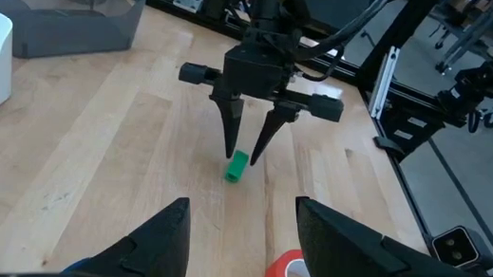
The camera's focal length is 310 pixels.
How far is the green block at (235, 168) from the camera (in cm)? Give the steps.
Real span ≈ 4.1 cm
Opposite edges: (229, 182), (244, 152)
Span in pixels = √((244 - 229)² + (182 - 152)²) = 34 px
Distance from the camera = focal length × real span / span in pixels = 310 × 4.1 / 34 = 37.4 cm
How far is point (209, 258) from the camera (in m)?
0.283
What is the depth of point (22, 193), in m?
0.268
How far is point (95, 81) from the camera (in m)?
0.404
